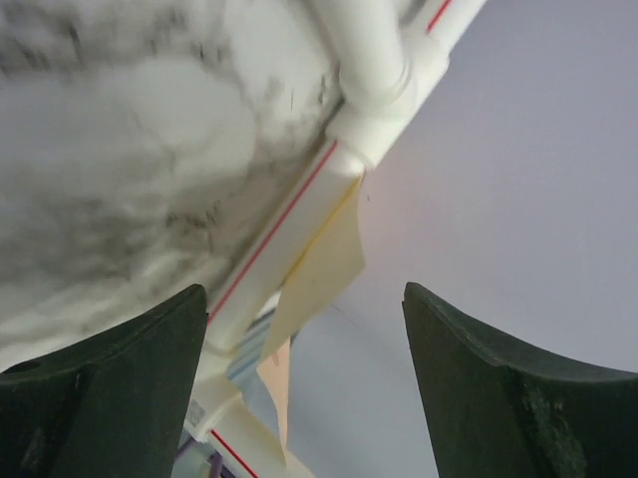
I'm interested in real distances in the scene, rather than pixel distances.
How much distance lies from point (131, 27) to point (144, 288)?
10.9 cm

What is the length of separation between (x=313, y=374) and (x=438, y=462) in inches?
13.61

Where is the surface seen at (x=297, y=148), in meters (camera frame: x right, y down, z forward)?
(-0.013, -0.048, 0.200)

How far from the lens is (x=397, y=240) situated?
0.336 metres

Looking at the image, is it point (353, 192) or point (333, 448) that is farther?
point (333, 448)

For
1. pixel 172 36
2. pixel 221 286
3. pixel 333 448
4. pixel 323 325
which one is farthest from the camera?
pixel 333 448

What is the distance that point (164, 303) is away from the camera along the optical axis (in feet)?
0.404

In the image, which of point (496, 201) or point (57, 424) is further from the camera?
point (496, 201)

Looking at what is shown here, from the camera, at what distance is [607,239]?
0.253 m

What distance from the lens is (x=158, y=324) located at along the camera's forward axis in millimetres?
103

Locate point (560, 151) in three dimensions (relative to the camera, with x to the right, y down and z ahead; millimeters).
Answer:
(156, -59, 252)

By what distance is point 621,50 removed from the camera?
0.732 ft

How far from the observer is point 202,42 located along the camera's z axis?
4.56 inches

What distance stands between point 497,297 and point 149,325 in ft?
0.894

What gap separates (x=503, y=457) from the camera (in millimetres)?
70

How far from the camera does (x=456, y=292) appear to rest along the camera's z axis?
0.321 meters

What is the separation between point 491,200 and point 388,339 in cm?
16.3

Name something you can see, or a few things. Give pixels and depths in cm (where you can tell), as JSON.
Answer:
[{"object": "white pipe", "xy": [300, 213], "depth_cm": 20.1}, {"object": "letter", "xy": [320, 268]}]
